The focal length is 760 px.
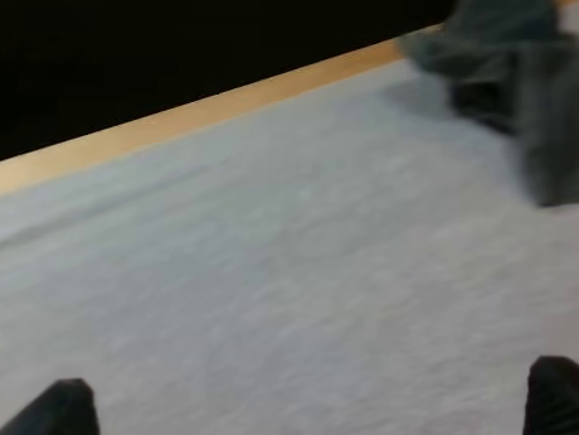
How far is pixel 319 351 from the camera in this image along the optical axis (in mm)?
369

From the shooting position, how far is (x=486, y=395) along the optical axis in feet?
1.107

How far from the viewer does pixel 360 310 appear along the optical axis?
38.6 cm

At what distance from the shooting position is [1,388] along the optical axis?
1.235ft

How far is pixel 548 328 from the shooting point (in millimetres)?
362

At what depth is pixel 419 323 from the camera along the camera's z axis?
374 millimetres

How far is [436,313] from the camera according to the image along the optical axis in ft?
1.241
